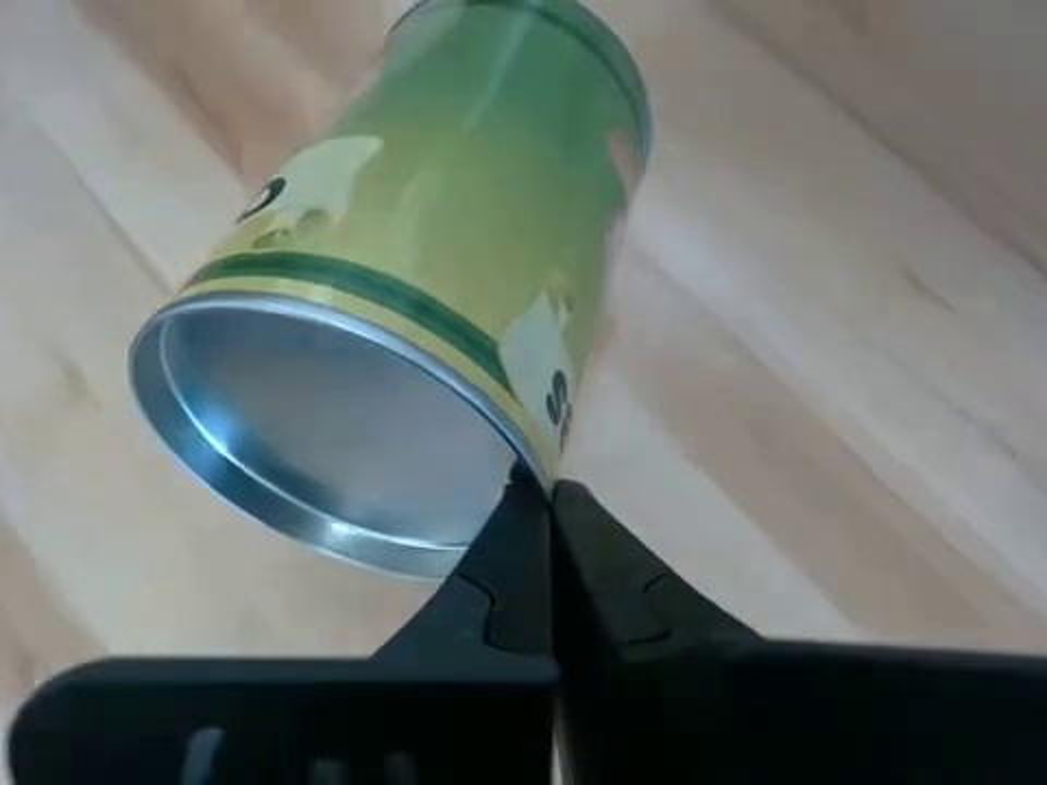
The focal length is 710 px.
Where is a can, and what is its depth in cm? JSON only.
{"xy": [334, 448], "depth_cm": 13.5}
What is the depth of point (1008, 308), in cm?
20.2
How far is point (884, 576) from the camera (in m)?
0.194
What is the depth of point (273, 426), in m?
0.133
